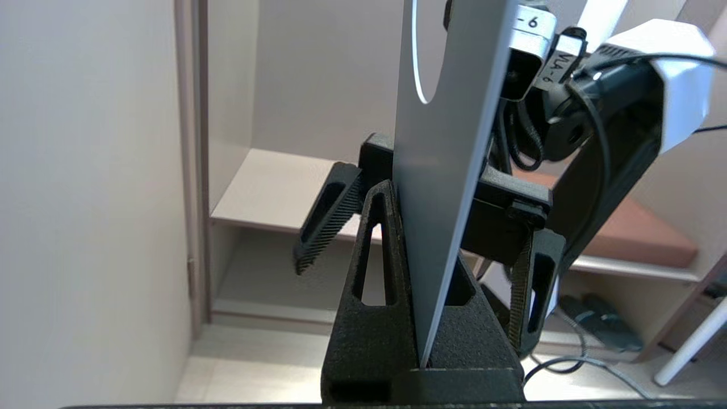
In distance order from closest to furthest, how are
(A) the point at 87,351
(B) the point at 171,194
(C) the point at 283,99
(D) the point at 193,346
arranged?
1. (A) the point at 87,351
2. (B) the point at 171,194
3. (D) the point at 193,346
4. (C) the point at 283,99

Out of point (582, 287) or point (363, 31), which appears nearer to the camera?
point (363, 31)

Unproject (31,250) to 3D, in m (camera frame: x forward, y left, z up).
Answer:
(0.385, 0.341, -0.044)

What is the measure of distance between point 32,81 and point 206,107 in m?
0.46

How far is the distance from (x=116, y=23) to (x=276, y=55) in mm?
777

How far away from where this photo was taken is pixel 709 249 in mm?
1157

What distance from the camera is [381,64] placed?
125.4cm

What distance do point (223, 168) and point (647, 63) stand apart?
927 millimetres

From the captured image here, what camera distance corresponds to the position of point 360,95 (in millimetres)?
1303

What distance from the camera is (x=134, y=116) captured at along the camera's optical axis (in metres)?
0.57

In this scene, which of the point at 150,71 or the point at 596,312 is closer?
the point at 150,71

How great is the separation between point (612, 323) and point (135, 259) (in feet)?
5.07

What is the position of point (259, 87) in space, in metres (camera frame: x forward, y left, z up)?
(1.270, 0.346, 0.416)

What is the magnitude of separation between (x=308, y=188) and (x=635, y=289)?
4.147 feet

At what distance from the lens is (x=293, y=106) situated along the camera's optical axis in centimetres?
131.1

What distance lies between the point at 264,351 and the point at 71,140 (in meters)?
0.84

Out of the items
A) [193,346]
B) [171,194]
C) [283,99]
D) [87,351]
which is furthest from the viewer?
[283,99]

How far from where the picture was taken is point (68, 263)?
0.45 m

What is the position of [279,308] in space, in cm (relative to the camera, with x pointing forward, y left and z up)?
(118.0, 25.7, -31.8)

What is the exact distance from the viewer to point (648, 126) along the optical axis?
414 mm

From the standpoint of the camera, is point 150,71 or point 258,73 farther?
point 258,73

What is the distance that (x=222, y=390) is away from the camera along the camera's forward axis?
0.98 m

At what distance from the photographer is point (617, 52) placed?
1.298 feet
